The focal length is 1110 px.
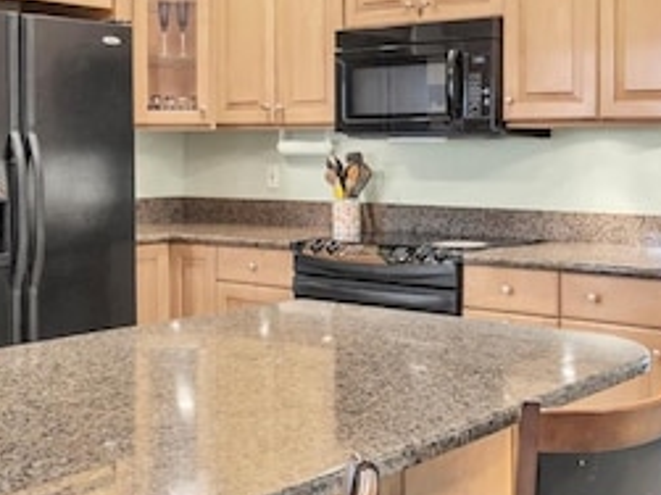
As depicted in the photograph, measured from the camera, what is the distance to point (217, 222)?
533 cm

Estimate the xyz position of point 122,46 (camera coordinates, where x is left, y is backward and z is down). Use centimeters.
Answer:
(81, -430, -79)

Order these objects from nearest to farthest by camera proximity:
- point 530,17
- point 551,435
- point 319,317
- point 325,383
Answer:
point 551,435 < point 325,383 < point 319,317 < point 530,17

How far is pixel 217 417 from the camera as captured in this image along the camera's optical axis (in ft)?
4.87

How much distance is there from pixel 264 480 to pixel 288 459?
3.1 inches

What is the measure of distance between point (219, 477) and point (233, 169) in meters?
4.11

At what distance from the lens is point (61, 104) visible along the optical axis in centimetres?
410

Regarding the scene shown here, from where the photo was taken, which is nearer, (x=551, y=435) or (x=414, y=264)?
(x=551, y=435)

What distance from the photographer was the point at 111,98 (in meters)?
4.27

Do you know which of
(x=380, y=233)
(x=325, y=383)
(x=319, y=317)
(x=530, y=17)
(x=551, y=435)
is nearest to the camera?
(x=551, y=435)

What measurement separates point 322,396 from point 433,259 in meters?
2.24

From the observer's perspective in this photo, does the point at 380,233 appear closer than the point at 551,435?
No

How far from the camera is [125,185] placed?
434cm

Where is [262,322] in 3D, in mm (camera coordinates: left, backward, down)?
(134, -2219, 146)

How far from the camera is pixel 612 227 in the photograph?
4033mm

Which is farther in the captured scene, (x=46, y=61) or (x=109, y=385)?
(x=46, y=61)

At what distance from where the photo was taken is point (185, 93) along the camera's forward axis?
15.8 ft

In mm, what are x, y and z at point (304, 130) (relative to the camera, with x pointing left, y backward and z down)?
(116, -4951, -528)

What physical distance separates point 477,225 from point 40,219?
167 centimetres

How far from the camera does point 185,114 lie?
15.7 ft

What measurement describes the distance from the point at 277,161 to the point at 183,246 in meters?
0.68

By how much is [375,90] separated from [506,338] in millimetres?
2380

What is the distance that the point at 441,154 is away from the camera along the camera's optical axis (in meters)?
4.55
